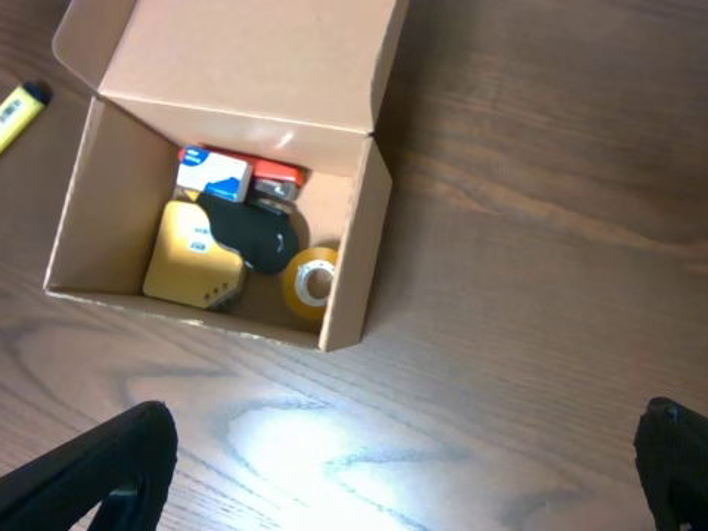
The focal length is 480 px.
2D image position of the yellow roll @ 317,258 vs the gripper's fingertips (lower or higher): higher
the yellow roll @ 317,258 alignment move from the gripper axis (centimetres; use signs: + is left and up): (6.4, -7.8)
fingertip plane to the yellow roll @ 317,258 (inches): 10.4
